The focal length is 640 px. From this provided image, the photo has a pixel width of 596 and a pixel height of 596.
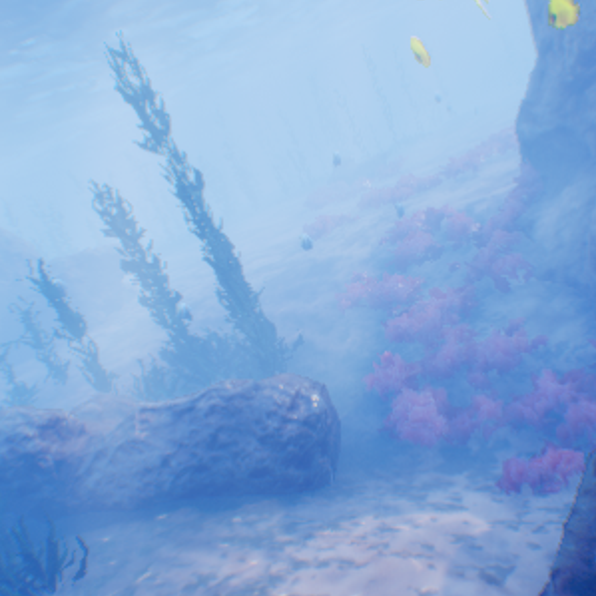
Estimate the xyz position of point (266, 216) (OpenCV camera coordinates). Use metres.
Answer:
(-1.97, -5.73, 44.51)

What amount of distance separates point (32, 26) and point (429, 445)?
1019 inches

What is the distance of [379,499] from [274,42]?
56748 mm

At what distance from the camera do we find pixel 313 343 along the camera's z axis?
18181mm

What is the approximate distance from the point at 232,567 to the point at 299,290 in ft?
45.1

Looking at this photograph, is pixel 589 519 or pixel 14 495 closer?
pixel 589 519

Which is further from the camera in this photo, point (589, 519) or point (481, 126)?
point (481, 126)

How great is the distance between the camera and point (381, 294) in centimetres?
1848

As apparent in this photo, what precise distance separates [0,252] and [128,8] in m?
13.0

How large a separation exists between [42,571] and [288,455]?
156 inches

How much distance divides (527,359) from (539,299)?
184 cm

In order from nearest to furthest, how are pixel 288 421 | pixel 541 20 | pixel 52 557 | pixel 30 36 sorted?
pixel 52 557
pixel 288 421
pixel 541 20
pixel 30 36

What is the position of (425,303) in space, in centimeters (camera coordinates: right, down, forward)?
(342, 14, 1646)

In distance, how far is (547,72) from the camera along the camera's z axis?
51.1ft

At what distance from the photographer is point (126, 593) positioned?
8547mm

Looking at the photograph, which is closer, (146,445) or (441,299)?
(146,445)

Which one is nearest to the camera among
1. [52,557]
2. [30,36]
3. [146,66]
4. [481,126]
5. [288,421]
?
[52,557]

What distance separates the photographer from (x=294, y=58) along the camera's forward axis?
78.6 meters

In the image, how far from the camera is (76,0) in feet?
89.9

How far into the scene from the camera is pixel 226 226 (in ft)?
164

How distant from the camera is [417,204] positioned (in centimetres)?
2463

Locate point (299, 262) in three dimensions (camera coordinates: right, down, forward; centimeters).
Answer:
(20, -138, 2399)

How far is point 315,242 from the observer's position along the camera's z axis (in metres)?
26.3
